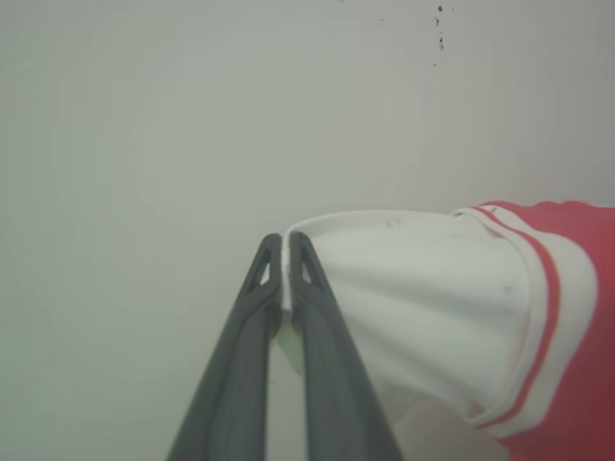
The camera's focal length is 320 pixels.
Depth-wise, the spot at pixel (163, 425) or the spot at pixel (255, 64): which comes first?

The spot at pixel (255, 64)

Find the depth of the pale grey wall at (81, 161). Give it in cm. Round it.

Roughly 35 centimeters

Which object, the spot at pixel (34, 344) or the spot at pixel (129, 79), has more distance to the camera?

The spot at pixel (34, 344)

Looking at this photo, what's the depth of the spot at pixel (129, 310)? Give it in cm. Round it.

Roughly 38 centimeters

how far is it the spot at pixel (163, 425) to the spot at pixel (129, 79)
Give it in cm. Round it.

Roughly 45 centimeters

